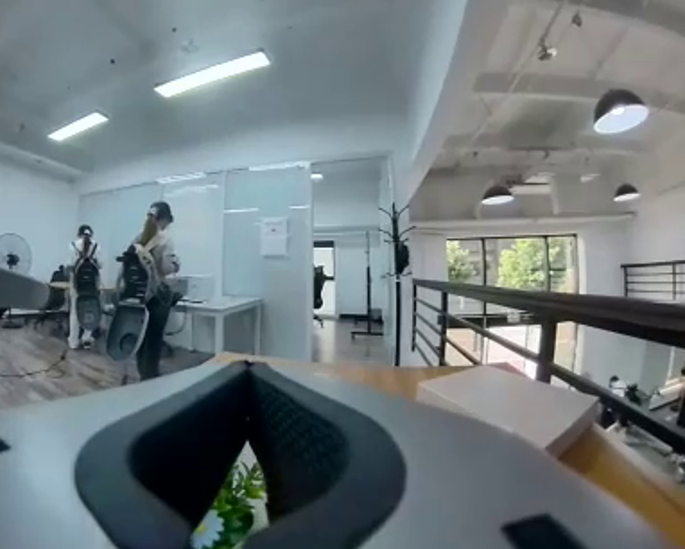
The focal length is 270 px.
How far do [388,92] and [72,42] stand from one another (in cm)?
418.0

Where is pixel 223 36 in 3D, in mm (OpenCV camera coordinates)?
(-1188, -2764, 2232)

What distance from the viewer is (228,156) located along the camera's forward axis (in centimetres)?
325.9

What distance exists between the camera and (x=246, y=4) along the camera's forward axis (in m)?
1.90

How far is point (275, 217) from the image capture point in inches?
127.89

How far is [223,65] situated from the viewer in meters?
1.84

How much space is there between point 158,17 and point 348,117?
259.7 centimetres

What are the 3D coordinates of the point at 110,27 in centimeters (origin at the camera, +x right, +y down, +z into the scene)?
(-246.4, -289.0, 158.3)

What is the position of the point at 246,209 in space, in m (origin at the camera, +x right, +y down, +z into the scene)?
(-1.202, -0.837, 3.262)

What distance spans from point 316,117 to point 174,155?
2.24 meters

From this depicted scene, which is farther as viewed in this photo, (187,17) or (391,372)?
(187,17)

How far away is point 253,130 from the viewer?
3.22m

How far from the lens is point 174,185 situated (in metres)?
3.33

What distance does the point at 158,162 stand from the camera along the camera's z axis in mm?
3342

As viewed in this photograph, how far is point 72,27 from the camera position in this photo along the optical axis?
1318 millimetres

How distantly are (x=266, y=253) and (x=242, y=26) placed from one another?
2753 mm

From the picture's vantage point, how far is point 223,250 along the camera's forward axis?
3284 mm

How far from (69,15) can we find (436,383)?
14.482 ft

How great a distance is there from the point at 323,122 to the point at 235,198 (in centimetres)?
151.4

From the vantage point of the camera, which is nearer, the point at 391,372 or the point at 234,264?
the point at 391,372
